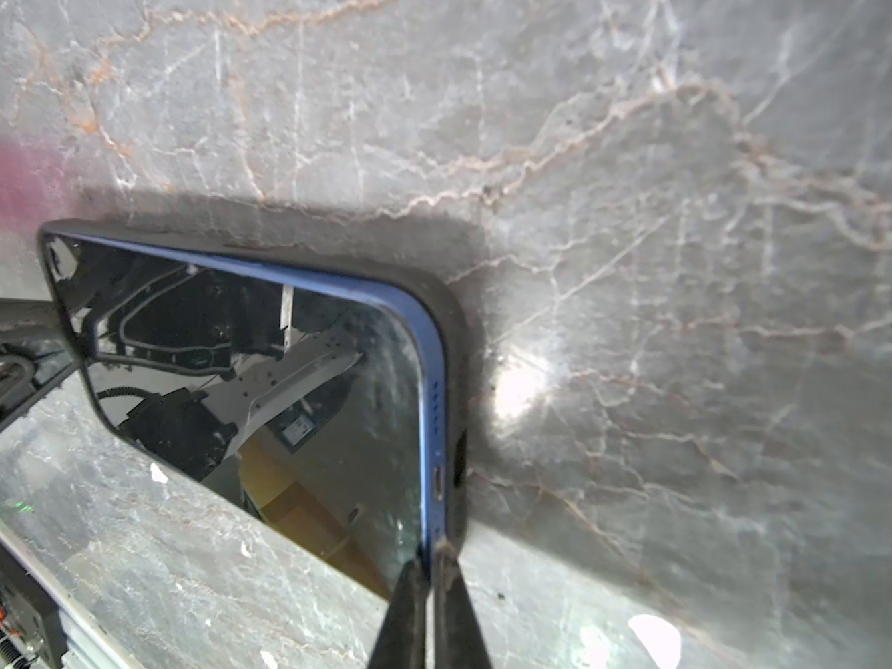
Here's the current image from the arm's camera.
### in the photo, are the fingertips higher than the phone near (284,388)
no

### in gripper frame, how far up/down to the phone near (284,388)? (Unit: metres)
up: 0.029 metres

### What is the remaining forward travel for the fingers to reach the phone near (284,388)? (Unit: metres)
0.025 metres

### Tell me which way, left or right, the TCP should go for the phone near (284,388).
left

